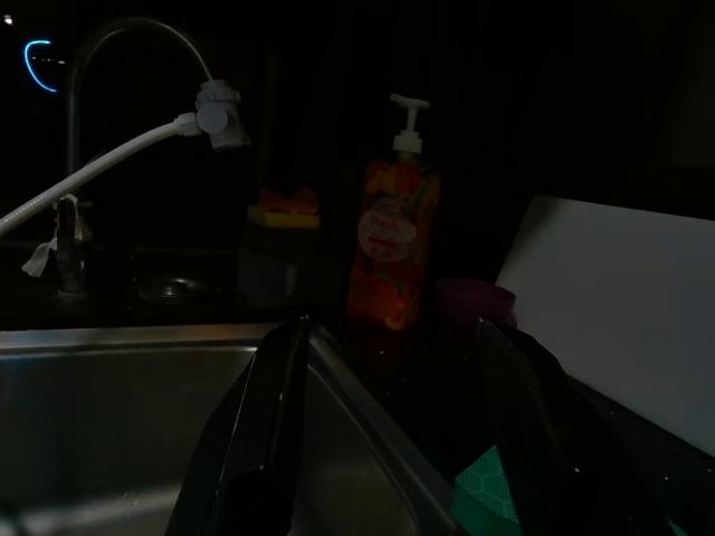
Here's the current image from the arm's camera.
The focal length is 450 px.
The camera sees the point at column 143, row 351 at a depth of 47.3cm.
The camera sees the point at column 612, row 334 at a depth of 48.9cm.
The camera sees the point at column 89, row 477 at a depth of 47.2cm.
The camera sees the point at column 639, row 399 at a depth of 45.6cm.
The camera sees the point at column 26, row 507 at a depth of 44.9cm.
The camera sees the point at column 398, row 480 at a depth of 32.9cm.
